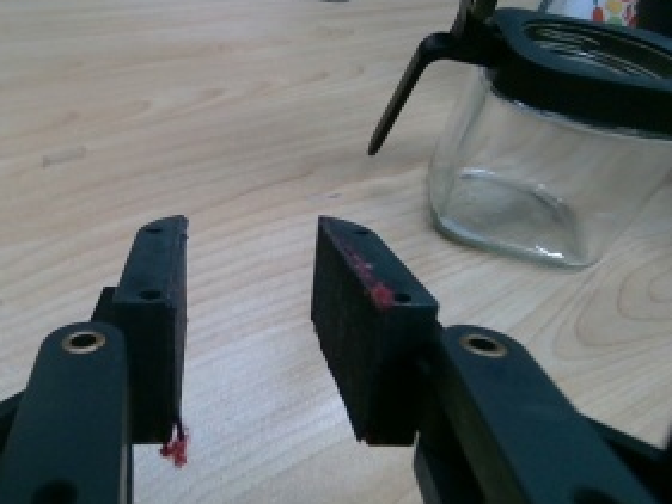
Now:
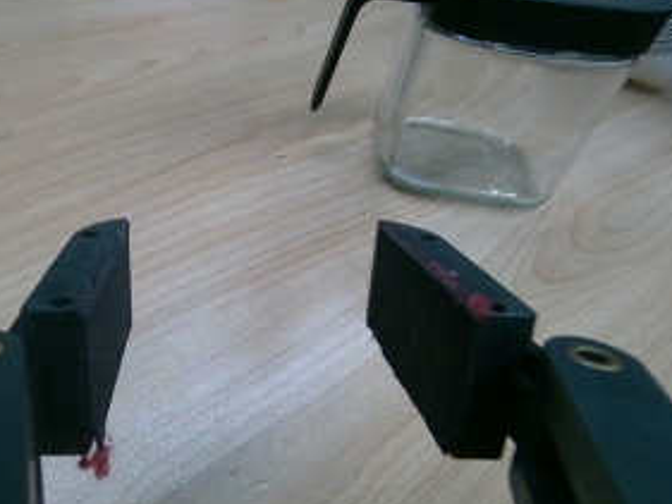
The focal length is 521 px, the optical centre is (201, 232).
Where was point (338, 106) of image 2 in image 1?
[393, 149]
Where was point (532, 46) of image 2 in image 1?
[591, 120]
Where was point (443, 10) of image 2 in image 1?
[506, 77]
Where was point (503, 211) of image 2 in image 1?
[549, 270]
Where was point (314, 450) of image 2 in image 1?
[351, 482]
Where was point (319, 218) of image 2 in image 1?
hidden
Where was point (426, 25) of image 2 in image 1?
[489, 88]
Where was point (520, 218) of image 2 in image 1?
[566, 278]
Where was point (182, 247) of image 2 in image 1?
[238, 276]
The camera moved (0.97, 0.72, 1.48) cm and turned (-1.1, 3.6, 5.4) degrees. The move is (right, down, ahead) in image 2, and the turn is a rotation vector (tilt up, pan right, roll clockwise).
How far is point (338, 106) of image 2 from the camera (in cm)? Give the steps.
In image 1: (393, 149)
Lens distortion: small
With the camera's turn undone = (393, 149) rotated by (1.1, -3.6, -5.4) degrees = (348, 125)
Disparity in y = 125 − 106 = 19 px
Pixels from centre = 125 − 232 = -107 px
Depth = (focal length × move down − pixels from centre × move ahead) ÷ disparity = (521 × 0.72 − (-107) × 1.48) ÷ 19 = (375.12 − (-158.36)) ÷ 19 = 533.48 ÷ 19 = 28.1 cm
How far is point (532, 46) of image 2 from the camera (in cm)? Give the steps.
In image 1: (591, 120)
Lens distortion: small
With the camera's turn undone = (591, 120) rotated by (1.1, -3.6, -5.4) degrees = (532, 81)
Disparity in y = 81 − 46 = 35 px
Pixels from centre = 81 − 232 = -151 px
Depth = (focal length × move down − pixels from centre × move ahead) ÷ disparity = (521 × 0.72 − (-151) × 1.48) ÷ 35 = (375.12 − (-223.48)) ÷ 35 = 598.6 ÷ 35 = 17.1 cm
